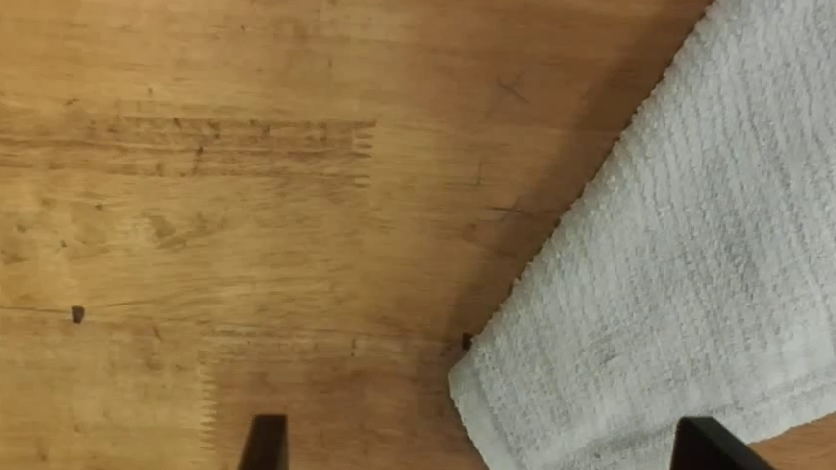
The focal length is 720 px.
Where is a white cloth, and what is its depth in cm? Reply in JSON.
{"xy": [742, 292], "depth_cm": 24.0}
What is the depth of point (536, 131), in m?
0.237
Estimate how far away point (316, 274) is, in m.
0.249
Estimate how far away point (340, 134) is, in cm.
23.8
